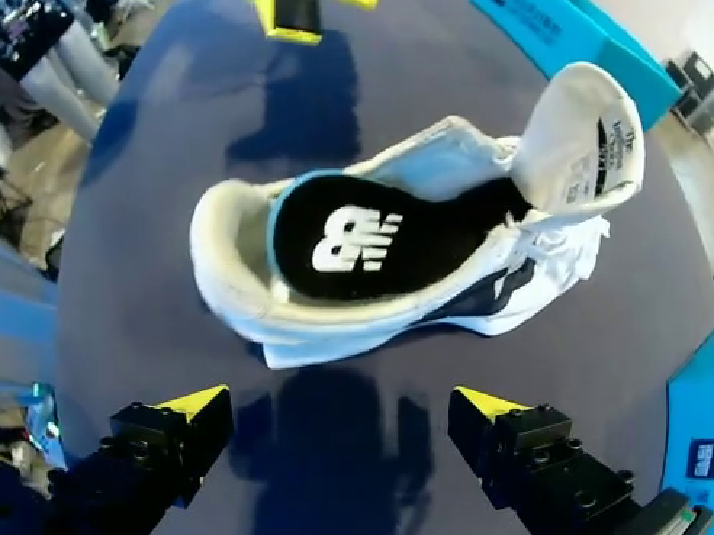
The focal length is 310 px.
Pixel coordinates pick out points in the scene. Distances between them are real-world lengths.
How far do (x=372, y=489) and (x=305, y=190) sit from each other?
188mm

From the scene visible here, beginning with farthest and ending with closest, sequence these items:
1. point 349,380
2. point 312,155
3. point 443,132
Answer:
point 312,155, point 349,380, point 443,132

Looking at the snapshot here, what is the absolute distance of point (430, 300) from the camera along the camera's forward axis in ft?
0.381

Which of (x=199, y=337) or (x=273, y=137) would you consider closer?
(x=199, y=337)

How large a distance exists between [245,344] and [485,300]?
6.00 inches

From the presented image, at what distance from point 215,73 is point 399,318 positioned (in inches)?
14.07

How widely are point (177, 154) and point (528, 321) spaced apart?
0.342 meters

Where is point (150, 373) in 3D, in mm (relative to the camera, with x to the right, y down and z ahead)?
(-152, 77, 177)

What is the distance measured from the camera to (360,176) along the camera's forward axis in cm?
13.5

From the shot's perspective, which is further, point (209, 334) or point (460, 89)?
point (460, 89)

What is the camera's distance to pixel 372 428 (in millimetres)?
180

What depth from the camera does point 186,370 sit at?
7.14 inches

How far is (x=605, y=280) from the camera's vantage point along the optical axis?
231 millimetres

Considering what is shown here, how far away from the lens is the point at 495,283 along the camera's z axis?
15.0 cm

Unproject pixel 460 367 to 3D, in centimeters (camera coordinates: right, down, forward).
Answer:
(7.3, 6.9, 19.7)

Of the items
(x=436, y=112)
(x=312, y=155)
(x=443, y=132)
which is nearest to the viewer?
(x=443, y=132)

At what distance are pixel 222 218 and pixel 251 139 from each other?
0.189 m

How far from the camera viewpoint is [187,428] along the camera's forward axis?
65 mm

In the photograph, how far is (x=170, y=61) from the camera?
0.299m

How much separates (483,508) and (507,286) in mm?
170

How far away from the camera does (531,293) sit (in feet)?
0.559

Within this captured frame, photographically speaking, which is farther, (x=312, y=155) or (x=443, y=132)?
(x=312, y=155)

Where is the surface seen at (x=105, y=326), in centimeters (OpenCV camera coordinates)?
(-20.5, 4.6, 18.3)
